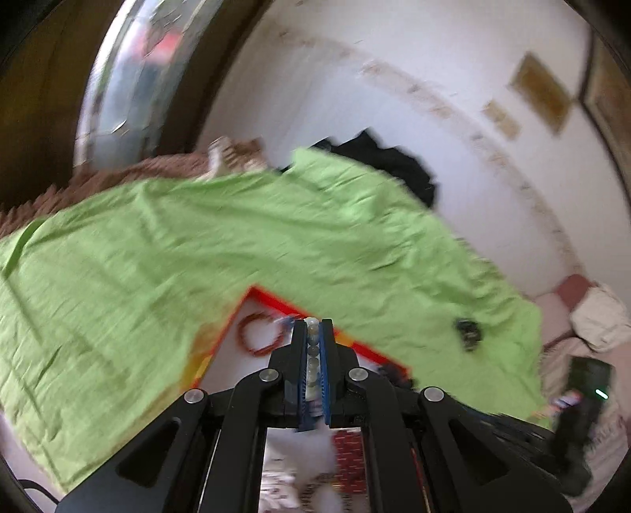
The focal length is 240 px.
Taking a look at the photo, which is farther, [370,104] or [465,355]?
[370,104]

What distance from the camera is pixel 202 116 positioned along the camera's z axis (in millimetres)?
807

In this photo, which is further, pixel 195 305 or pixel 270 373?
pixel 195 305

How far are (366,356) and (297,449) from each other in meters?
0.170

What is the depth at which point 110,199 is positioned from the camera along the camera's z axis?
0.244 metres

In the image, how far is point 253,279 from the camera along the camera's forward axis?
0.312 m

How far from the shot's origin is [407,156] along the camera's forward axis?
0.735m

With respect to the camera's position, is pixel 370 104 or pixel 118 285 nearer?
pixel 118 285

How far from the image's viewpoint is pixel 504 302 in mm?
621

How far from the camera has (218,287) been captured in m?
0.272

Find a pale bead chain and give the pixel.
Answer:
[312,355]

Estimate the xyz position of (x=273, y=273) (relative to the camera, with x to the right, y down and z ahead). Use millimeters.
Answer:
(-58, 13, 348)

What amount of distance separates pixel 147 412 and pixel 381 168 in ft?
2.475

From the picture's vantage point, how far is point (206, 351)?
20.4 centimetres

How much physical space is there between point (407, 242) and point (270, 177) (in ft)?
1.257

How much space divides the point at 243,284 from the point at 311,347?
8.05 inches

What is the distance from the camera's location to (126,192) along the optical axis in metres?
0.270

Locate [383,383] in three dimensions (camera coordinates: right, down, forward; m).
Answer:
(0.023, 0.039, 0.070)
